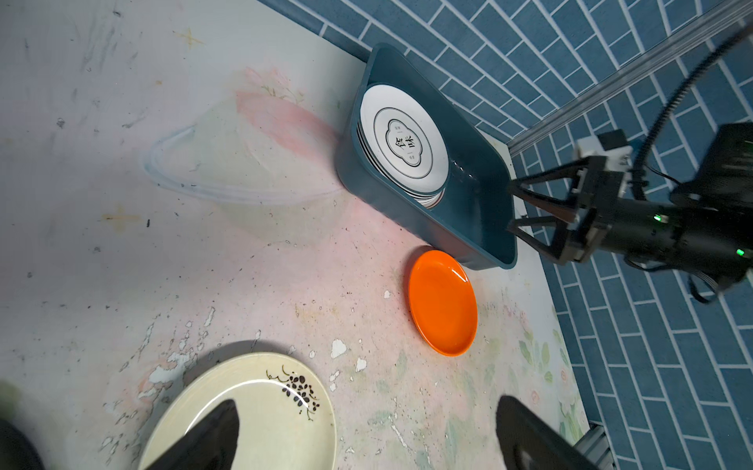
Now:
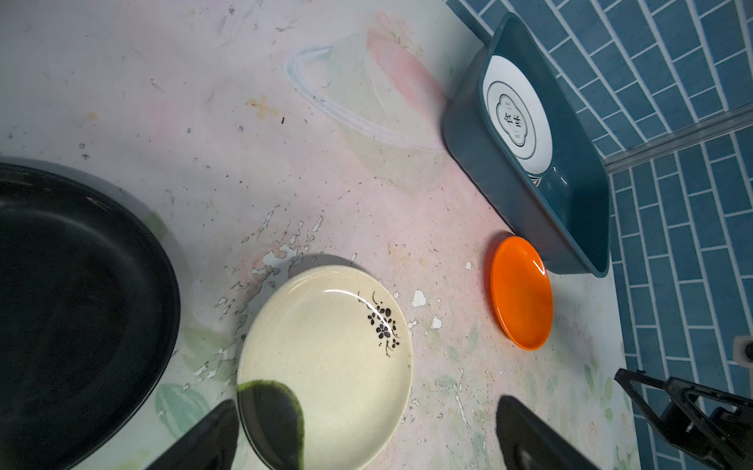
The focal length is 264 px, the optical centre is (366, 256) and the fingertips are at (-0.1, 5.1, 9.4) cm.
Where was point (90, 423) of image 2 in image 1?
out of view
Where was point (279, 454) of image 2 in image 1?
out of view
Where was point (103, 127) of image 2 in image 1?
out of view
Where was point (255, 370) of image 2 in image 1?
out of view
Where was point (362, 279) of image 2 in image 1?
[266, 359]
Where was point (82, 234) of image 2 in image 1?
out of view
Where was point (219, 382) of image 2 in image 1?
out of view
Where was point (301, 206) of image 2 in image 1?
[186, 306]
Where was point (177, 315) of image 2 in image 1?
out of view
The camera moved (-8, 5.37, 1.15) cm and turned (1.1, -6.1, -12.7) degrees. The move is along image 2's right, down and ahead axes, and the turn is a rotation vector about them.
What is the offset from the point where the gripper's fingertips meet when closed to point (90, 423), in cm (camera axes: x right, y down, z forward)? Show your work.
Same point in image 1: out of view, so can't triangulate
Depth ≈ 14.2 cm
Right of the camera ≈ -15.0 cm
Down from the camera ≈ 8.4 cm
Offset = (right, down, depth) - fingertips = (-15.0, 8.4, 14.2) - (-0.1, 5.1, 9.4) = (-14.9, 3.3, 4.8) cm
Between the fingers? no
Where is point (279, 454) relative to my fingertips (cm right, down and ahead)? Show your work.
Same point in image 1: out of view, so can't triangulate
Depth ≈ 18.4 cm
Right of the camera ≈ -6.1 cm
Down from the camera ≈ 12.8 cm
Offset = (right, down, depth) - fingertips = (-6.1, 12.8, 18.4) - (-0.1, 5.1, 9.4) = (-6.0, 7.7, 9.0) cm
Between the fingers? no
